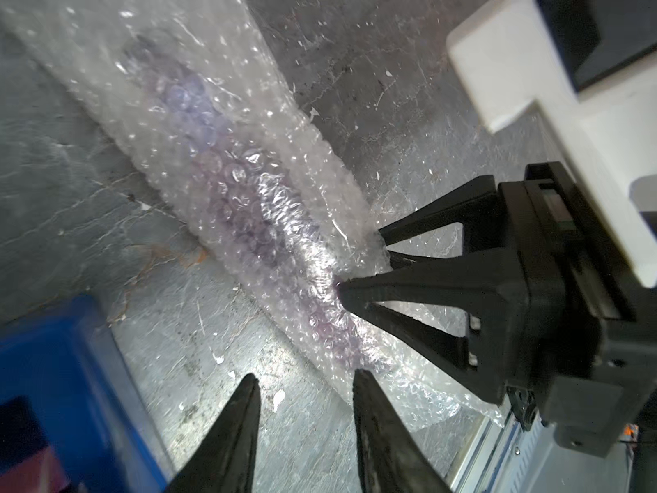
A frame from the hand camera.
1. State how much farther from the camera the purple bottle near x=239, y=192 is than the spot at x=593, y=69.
62 mm
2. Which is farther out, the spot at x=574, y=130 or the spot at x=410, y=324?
The spot at x=410, y=324
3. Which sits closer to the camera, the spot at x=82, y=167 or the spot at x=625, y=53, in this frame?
The spot at x=625, y=53
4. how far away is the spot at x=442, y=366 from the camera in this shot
128 mm
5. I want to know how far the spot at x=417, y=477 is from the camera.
63 mm
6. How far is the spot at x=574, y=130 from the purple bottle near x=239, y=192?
120 mm
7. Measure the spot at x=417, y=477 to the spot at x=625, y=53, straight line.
99 mm
